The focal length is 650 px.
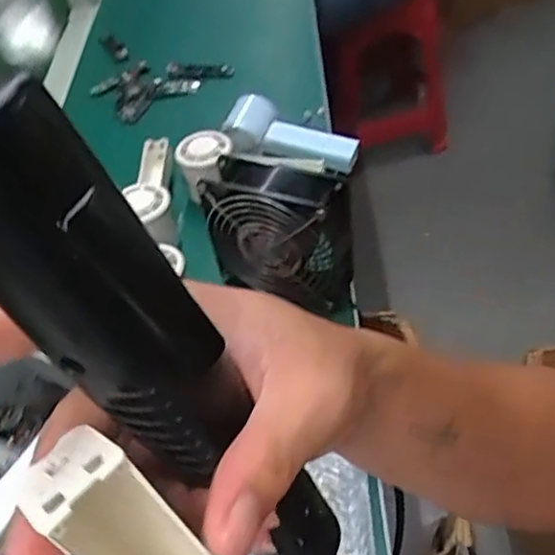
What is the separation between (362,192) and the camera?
158.7cm

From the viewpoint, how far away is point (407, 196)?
153.4 centimetres

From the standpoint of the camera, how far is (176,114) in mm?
900

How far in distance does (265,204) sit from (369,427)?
0.904 feet

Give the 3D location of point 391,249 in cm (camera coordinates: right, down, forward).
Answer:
(28.2, -6.8, 161.0)

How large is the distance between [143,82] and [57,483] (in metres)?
0.782

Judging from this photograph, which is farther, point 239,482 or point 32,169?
point 239,482

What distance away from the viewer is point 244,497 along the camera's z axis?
16.1 centimetres

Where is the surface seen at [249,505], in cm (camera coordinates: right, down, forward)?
(-0.7, 5.7, 16.1)

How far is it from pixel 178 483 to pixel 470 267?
142.7cm

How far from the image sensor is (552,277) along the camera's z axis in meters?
1.415

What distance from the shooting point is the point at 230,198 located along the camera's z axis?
20.60 inches

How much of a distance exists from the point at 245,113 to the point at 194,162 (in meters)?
0.117

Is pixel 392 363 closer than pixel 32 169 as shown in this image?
No

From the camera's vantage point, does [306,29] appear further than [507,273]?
No

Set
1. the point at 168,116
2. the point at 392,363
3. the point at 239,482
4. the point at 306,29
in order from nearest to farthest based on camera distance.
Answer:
1. the point at 239,482
2. the point at 392,363
3. the point at 168,116
4. the point at 306,29

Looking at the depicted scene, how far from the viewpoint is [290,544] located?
0.223m

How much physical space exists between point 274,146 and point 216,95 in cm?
21.9

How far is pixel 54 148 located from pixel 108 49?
2.952 ft

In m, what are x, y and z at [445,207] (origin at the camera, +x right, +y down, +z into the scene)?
(0.392, -0.163, 1.526)

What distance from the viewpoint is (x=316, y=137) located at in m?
0.695

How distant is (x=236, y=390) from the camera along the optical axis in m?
0.197

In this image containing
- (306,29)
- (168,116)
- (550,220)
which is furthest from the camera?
(550,220)
